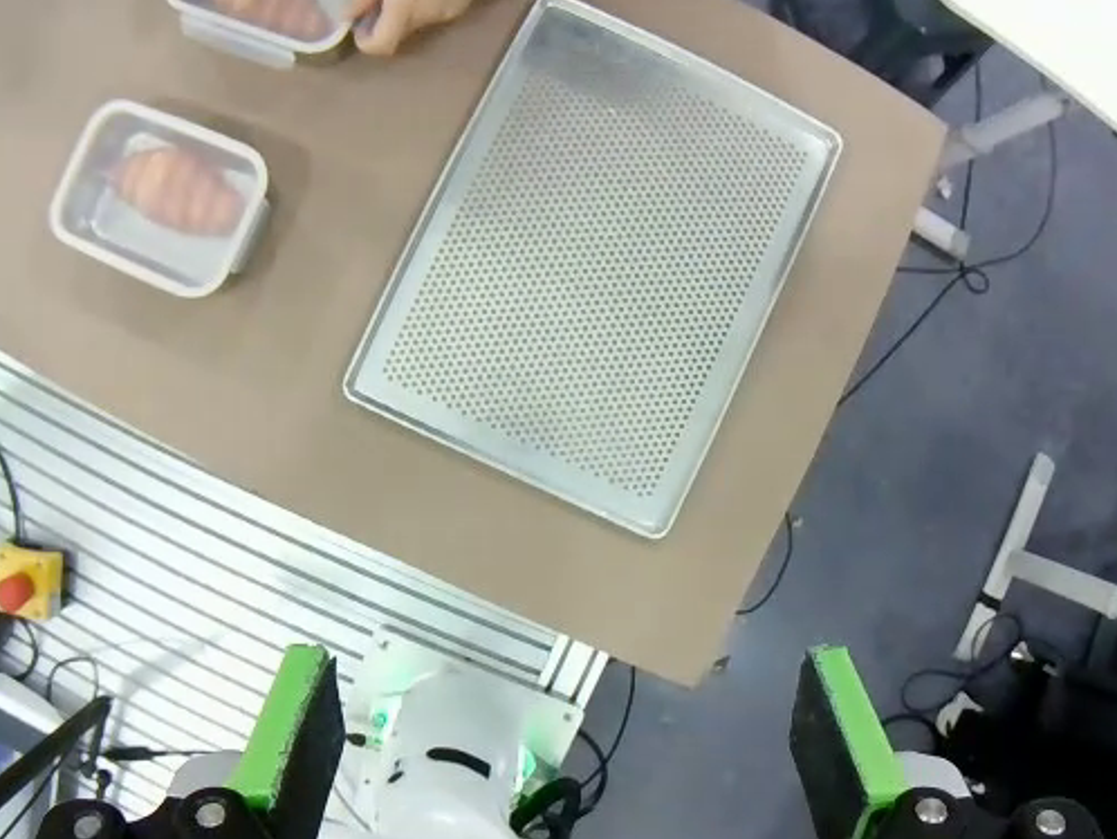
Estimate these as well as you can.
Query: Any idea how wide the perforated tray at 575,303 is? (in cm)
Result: roughly 30.8 centimeters
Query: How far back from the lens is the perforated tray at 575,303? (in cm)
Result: roughly 68.8 centimeters
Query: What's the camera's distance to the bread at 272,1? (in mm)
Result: roughly 607 millimeters
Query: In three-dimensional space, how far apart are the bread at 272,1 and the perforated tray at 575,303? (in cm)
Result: roughly 38.3 centimeters
